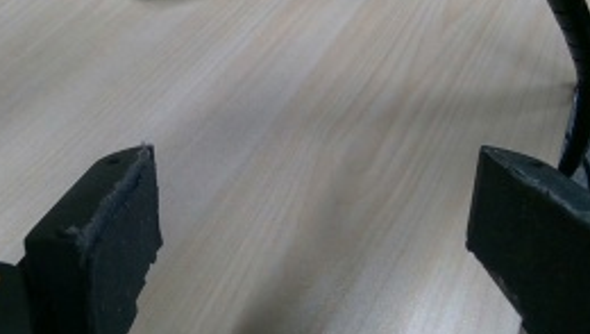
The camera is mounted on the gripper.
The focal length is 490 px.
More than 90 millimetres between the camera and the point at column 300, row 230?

yes

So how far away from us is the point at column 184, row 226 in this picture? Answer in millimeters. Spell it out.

one hundred fifty-seven millimetres

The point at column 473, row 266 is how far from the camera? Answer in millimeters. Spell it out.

one hundred seventy-one millimetres

